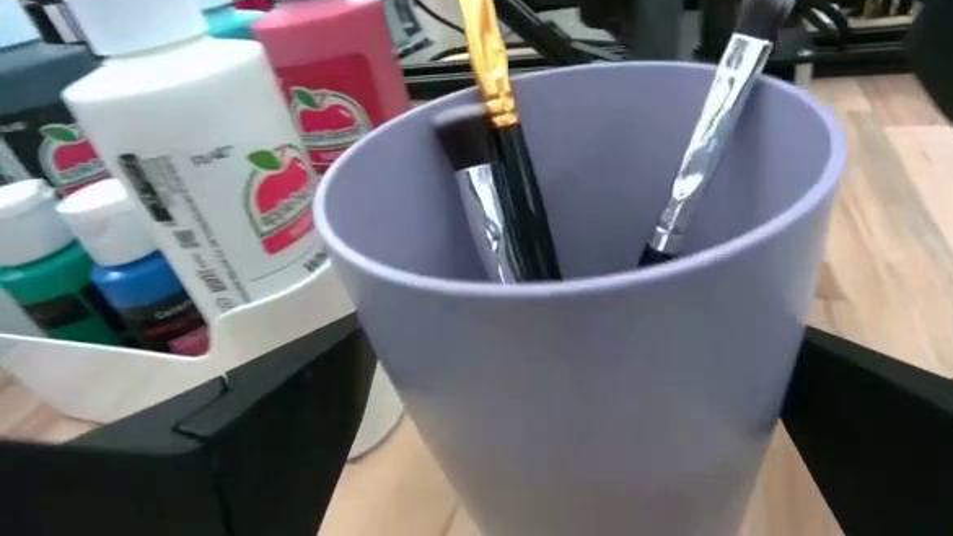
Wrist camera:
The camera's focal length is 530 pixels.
Q: Give me the side offset to the orange-handled brush at pixel <489, 51>, measured from the fingertips. (in cm) Just the number. Count right as positive.
A: -1.7
Q: What move in the plane normal to the approach direction makes the tool tip face the grey tuft at pixel <766, 2> head-on? (in cm) Just the number. Count right and up as positive.
A: 3.1, 6.3
Q: Is the red bottle at pixel <333, 48> rightward of where the gripper currently is? (Y/N)
A: N
Q: For alignment with the white bottle at pixel <186, 155>, would you move the gripper left or right?
A: left
Q: What's the distance from my viewpoint to the orange-handled brush at pixel <489, 51>? (in cm) Just the number.
A: 11.0
